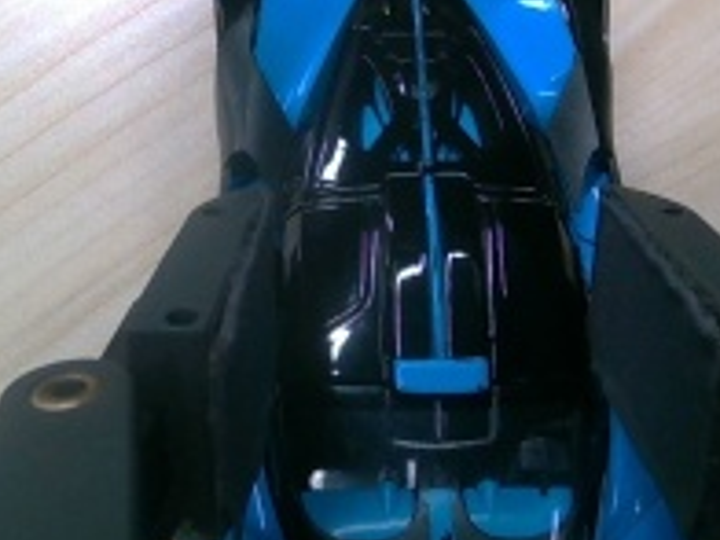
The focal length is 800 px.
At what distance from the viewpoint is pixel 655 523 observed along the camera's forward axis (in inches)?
3.42

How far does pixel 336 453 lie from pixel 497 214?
0.034 metres

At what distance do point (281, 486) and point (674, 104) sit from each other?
0.116 m

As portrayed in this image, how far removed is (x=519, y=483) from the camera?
8.9 centimetres

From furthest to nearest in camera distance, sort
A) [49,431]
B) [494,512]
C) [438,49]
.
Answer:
[438,49]
[494,512]
[49,431]

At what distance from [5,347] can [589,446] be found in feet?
0.320

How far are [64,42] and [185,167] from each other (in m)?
0.043

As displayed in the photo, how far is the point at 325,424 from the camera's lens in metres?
0.091

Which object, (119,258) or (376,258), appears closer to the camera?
(376,258)

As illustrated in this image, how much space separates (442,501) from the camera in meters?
0.088

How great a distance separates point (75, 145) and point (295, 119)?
0.068 metres

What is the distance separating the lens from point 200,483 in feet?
0.241

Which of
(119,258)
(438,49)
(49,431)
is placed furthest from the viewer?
(119,258)

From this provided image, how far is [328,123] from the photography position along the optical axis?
4.09 inches

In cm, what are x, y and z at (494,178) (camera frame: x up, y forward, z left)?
(1.2, 9.9, -1.7)

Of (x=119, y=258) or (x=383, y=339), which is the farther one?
(x=119, y=258)

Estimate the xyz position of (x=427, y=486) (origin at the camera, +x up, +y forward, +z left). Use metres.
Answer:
(-0.023, 0.088, -0.007)

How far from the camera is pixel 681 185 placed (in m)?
0.151

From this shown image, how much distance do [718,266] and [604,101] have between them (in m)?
0.042

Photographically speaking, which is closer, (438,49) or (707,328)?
(707,328)

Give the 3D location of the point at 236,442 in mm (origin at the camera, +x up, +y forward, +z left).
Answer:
(-16, 76, 12)

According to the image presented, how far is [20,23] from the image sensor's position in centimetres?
16.9

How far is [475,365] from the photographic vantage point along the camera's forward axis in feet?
0.297
